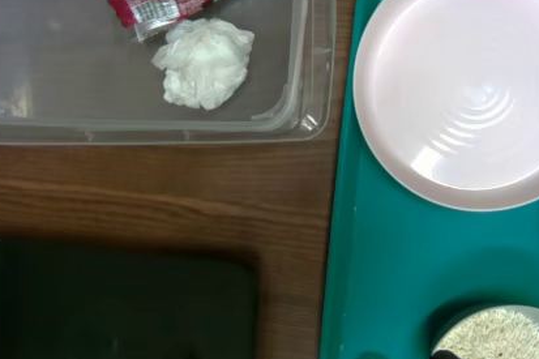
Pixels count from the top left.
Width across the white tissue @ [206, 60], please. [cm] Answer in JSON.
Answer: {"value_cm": 7.2}
